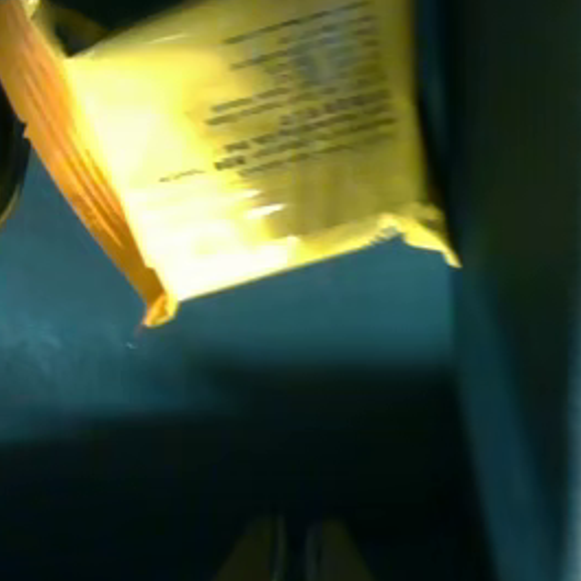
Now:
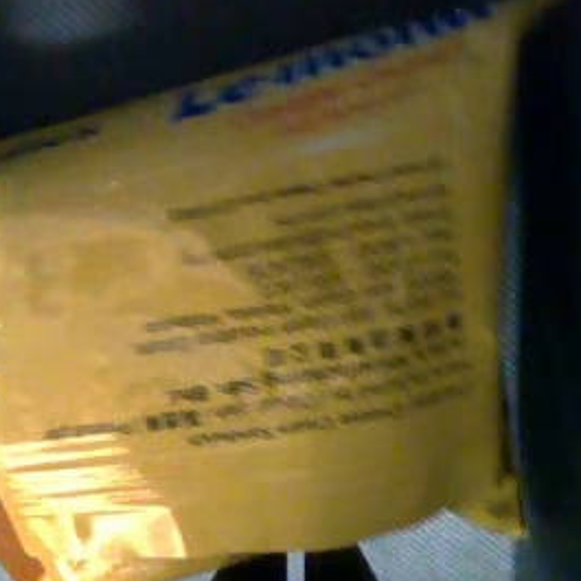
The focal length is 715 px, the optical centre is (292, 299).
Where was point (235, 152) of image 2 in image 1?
[252, 6]
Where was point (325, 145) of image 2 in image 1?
[298, 1]
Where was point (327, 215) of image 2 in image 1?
[299, 38]
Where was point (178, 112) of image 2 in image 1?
out of view
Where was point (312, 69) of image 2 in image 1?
out of view
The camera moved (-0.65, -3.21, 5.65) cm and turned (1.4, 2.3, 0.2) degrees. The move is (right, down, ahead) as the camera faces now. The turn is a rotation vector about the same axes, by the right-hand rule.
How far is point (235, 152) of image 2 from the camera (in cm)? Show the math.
Match in image 1: (252, 6)
Lens distortion: small
Corrected for the turn = (252, 6) rotated by (-1.4, -2.3, -0.2) degrees = (223, 26)
Shift in y = 26 − 152 = -126 px
Pixels from centre = 26 − 299 = -273 px
Depth = (focal length × move down − pixels from centre × move ahead) / shift = (715 × (-3.21) − (-273) × 5.65) / (-126) = (-2295.15 − (-1542.45)) / (-126) = -752.7 / (-126) = 6.0 cm
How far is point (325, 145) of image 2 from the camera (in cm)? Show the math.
Match in image 1: (298, 1)
Lens distortion: small
Corrected for the turn = (298, 1) rotated by (-1.4, -2.3, -0.2) degrees = (268, 21)
Shift in y = 21 − 145 = -124 px
Pixels from centre = 21 − 299 = -278 px
Depth = (focal length × move down − pixels from centre × move ahead) / shift = (715 × (-3.21) − (-278) × 5.65) / (-124) = (-2295.15 − (-1570.7)) / (-124) = -724.45 / (-124) = 5.8 cm
